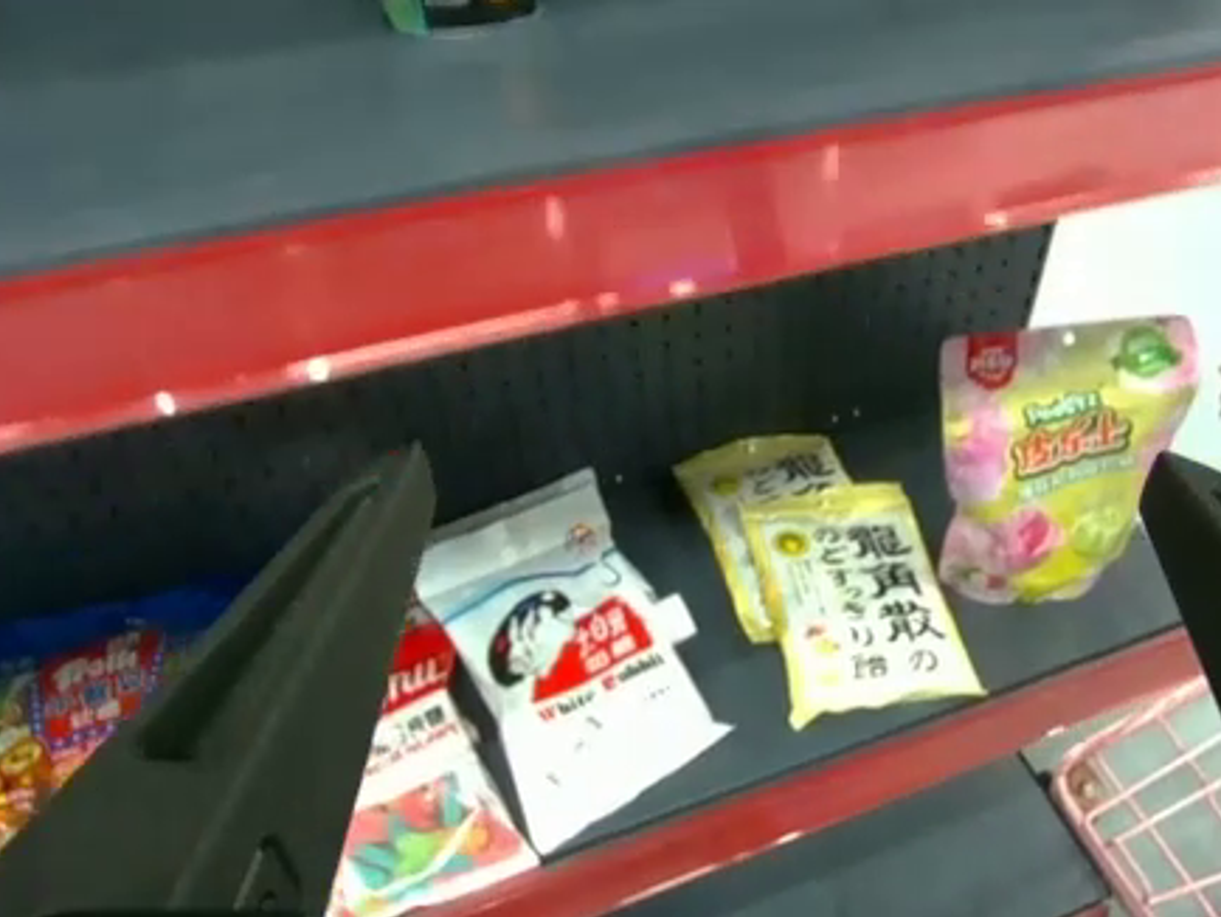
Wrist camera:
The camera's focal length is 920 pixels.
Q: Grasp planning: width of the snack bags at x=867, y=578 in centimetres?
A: approx. 12.0 cm
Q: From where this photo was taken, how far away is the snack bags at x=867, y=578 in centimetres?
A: approx. 65.1 cm
